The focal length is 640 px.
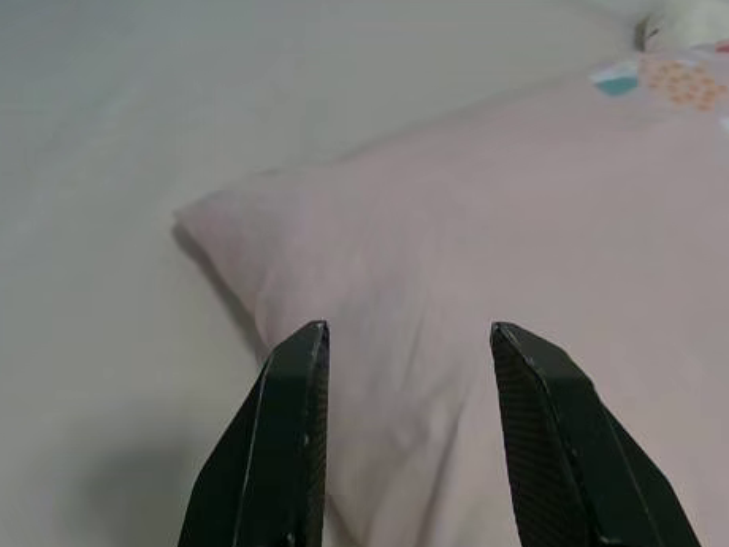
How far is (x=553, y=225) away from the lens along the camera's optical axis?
0.993ft

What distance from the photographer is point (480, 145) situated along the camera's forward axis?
1.116ft

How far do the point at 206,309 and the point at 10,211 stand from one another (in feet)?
0.482

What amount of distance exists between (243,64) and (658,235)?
0.370m

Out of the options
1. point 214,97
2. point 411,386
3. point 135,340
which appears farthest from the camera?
point 214,97

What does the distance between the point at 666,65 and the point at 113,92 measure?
39.2 centimetres

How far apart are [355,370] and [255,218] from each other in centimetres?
10.2

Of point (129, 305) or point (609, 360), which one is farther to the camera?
point (129, 305)

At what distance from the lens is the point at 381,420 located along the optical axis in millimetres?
258

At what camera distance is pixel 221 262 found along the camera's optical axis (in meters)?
0.338

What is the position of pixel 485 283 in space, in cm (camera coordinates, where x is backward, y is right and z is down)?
(-28.1, 5.3, 0.4)

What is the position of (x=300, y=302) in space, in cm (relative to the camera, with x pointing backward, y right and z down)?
(-29.3, -2.9, 1.3)

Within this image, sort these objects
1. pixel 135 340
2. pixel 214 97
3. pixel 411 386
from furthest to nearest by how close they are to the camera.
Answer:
pixel 214 97, pixel 135 340, pixel 411 386

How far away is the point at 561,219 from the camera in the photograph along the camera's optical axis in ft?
1.003

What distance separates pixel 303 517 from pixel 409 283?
213 mm

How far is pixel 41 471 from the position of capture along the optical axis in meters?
0.318

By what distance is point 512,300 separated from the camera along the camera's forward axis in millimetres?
277

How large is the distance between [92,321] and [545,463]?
0.337m

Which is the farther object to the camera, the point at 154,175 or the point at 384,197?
the point at 154,175

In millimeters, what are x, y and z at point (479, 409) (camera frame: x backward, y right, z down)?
(-249, 44, 52)

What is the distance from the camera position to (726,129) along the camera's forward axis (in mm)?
357

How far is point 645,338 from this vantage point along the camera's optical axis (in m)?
0.274

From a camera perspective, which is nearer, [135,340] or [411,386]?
[411,386]
